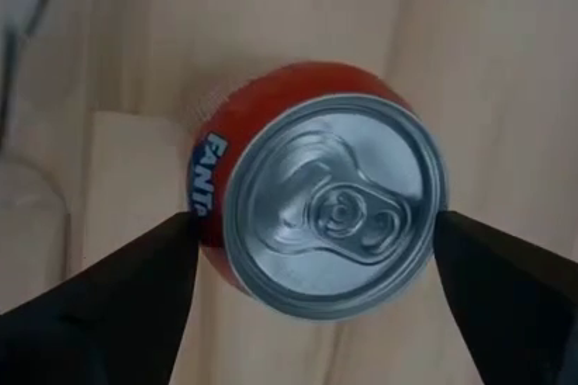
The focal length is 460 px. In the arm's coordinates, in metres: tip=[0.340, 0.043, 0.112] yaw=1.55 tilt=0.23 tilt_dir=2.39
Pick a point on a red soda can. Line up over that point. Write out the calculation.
Red soda can: pixel (315, 208)
Spot straight below the gripper: (311, 235)
Gap right in the picture ≈ 0.000 m
Gap up in the picture ≈ 0.009 m
Picture right, in the arm's axes = (cos(yaw), sin(yaw)) = (cos(1.55), sin(1.55)) = (0.021, 1.000)
Picture up, in the arm's axes = (-sin(yaw), cos(yaw)) = (-1.000, 0.021)
Move = gap right · picture right + gap up · picture up = 0.000 · (0.021, 1.000) + 0.009 · (-1.000, 0.021) = (-0.009, 0.000) m
New position = tip + move = (0.340, 0.043) + (-0.009, 0.000) = (0.331, 0.043) m
Length of the move = √((-0.009)² + 0.000²) = 0.009 m
Already lined up (within 0.02 m)? 0.009 < 0.02, so yes
